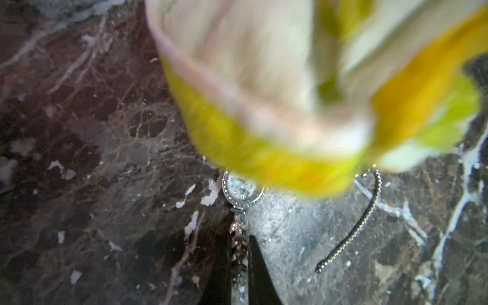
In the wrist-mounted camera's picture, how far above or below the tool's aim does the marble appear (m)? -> 0.016 m up
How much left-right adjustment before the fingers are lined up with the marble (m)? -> 0.066 m to the left
